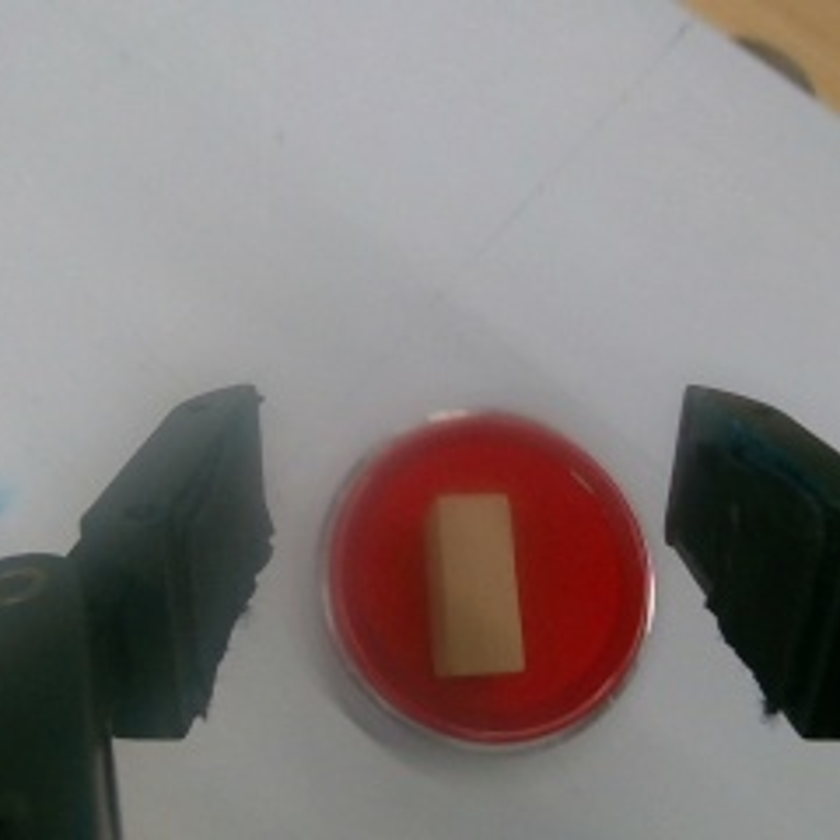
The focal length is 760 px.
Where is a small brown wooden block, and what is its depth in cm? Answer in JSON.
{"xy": [467, 533], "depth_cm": 15.6}
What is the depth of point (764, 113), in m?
0.260
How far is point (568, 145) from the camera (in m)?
0.243
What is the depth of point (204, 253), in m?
0.211
